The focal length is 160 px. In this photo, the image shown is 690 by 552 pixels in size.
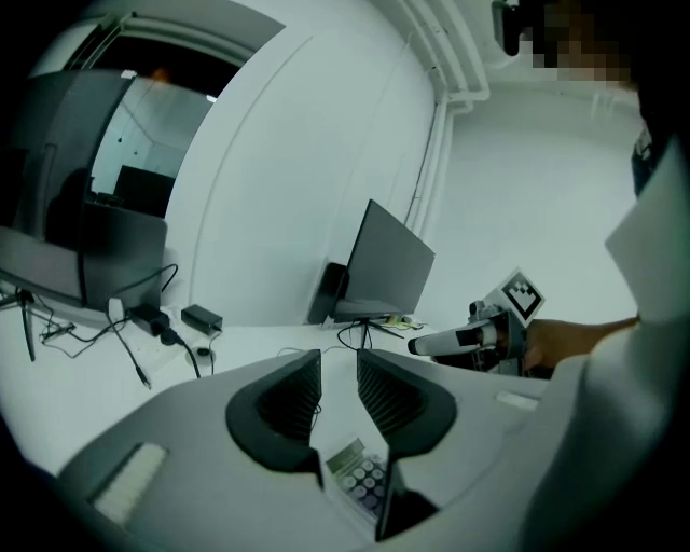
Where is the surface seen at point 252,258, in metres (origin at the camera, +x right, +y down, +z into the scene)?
(-0.282, -0.049, 0.467)

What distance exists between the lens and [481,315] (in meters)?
0.20

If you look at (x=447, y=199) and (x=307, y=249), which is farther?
(x=447, y=199)

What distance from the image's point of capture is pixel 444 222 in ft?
3.56

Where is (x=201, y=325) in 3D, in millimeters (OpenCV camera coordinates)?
(-306, 111, 276)

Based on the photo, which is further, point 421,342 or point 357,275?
point 357,275

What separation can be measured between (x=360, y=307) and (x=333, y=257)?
258 millimetres

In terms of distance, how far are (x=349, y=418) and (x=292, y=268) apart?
18.94 inches

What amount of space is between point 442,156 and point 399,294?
122.0 cm

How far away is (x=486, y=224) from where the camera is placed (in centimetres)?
90.0

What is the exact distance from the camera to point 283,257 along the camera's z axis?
0.54 metres

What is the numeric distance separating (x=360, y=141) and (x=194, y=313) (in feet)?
2.75

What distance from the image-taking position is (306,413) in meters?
0.08

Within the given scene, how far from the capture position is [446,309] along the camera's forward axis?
3.391 feet

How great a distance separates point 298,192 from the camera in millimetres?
501

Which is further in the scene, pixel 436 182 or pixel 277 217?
pixel 436 182

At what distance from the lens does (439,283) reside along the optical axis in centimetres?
108.2
